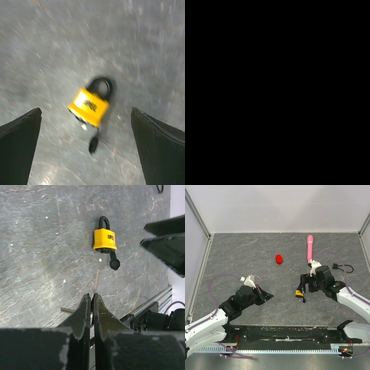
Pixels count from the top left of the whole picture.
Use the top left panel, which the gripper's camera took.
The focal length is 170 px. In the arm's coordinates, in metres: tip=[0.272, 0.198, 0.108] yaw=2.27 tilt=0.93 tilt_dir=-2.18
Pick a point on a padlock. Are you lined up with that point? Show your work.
Padlock: at (90, 105)
Spot straight below the gripper: (105, 105)
Gap right in the image ≈ -0.018 m
Gap up in the image ≈ 0.000 m
Image right, in the arm's axes = (cos(yaw), sin(yaw)) = (cos(2.27), sin(2.27)) = (-0.644, 0.765)
Image up, in the arm's axes = (-sin(yaw), cos(yaw)) = (-0.765, -0.644)
Move = gap right × image right + gap up × image up = -0.018 × (-0.644, 0.765) + 0.000 × (-0.765, -0.644) = (0.012, -0.014) m
Target = tip + move = (0.272, 0.198) + (0.012, -0.014) = (0.284, 0.184) m
Distance to move = √(0.012² + (-0.014)²) = 0.018 m
Lined up (within 0.02 m)? 0.018 < 0.02, so yes
